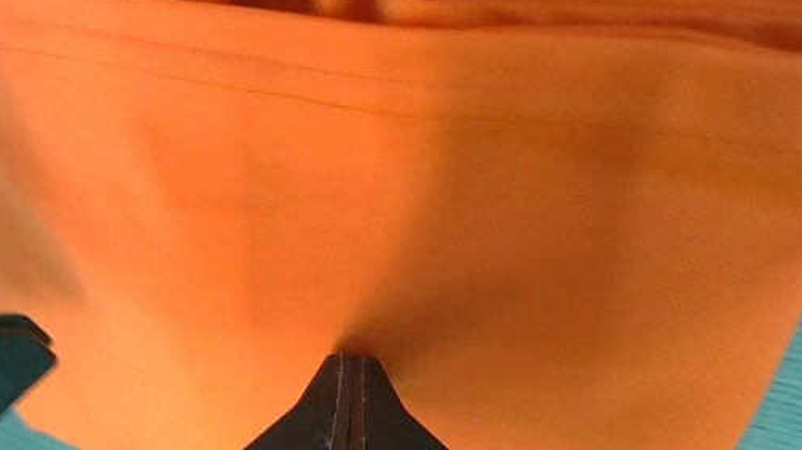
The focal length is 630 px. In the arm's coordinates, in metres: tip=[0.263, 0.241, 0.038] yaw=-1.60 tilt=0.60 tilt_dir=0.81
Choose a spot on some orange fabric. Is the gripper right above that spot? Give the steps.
Orange fabric: pixel (541, 160)
Where the gripper would land: (370, 352)
Gap right in the image: about 0.035 m
Gap up in the image: about 0.053 m
Image right, in the arm's axes = (cos(yaw), sin(yaw)) = (cos(-1.60), sin(-1.60)) = (-0.029, -1.000)
Image up, in the arm's axes = (-sin(yaw), cos(yaw)) = (1.000, -0.029)
Move = gap right * image right + gap up * image up = 0.035 * (-0.029, -1.000) + 0.053 * (1.000, -0.029) = (0.052, -0.037) m
Goal = tip + move = (0.263, 0.241) + (0.052, -0.037) = (0.315, 0.204) m
Distance to move = sqrt(0.052^2 + (-0.037)^2) = 0.064 m
Lined up (within 0.02 m)? 0.064 >= 0.02, so no
